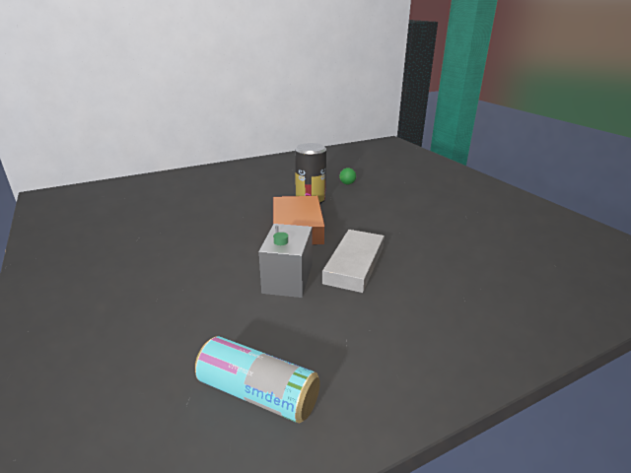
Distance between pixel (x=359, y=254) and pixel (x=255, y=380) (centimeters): 31.4 centimeters
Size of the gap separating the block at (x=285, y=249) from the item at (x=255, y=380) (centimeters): 14.0 centimeters
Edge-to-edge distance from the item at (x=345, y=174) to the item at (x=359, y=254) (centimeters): 26.2 centimeters
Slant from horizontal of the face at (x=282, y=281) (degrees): 90°
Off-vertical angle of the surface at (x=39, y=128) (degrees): 0°
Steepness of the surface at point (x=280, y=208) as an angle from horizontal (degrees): 0°
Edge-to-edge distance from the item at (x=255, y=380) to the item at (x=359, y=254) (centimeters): 19.9 centimeters
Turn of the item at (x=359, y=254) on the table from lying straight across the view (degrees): 70°
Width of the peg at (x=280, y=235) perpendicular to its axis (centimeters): 2.2 centimeters
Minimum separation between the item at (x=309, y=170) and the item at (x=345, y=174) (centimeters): 7.9 centimeters
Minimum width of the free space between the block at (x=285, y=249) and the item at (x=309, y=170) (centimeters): 23.0 centimeters
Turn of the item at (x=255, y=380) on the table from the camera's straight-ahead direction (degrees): 65°
